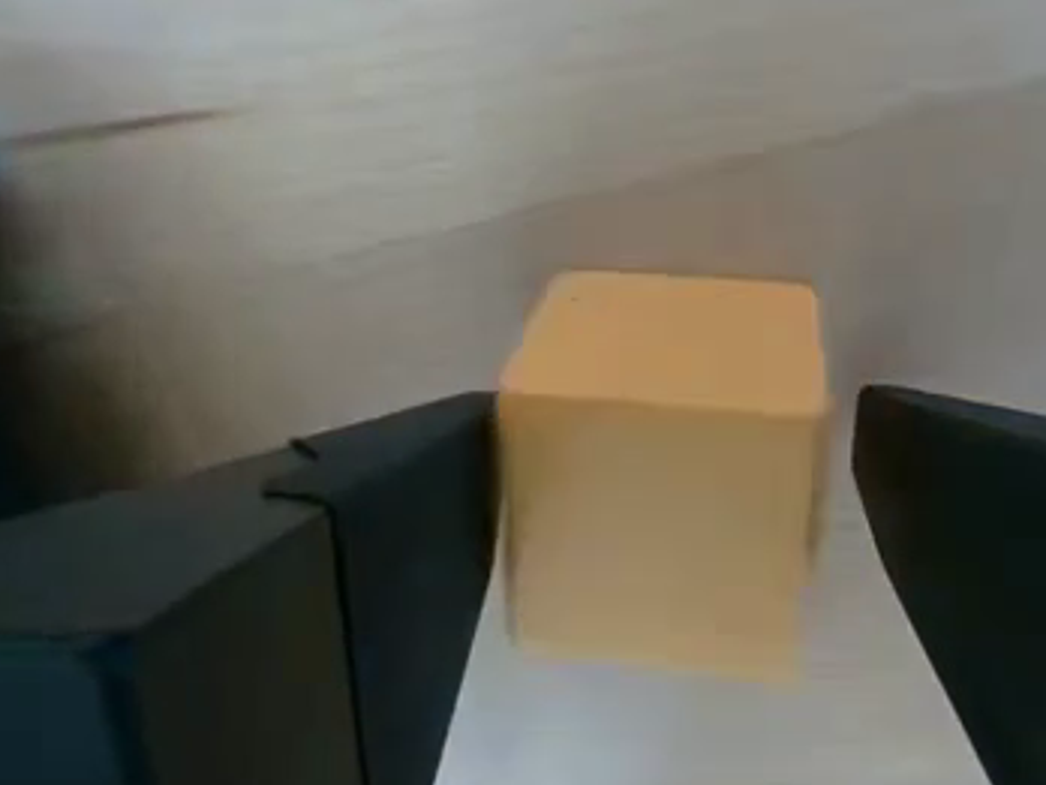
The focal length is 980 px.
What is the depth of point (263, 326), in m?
0.137
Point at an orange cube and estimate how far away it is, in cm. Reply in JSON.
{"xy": [668, 458], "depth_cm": 9.1}
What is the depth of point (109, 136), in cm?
12.8
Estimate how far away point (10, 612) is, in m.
0.040
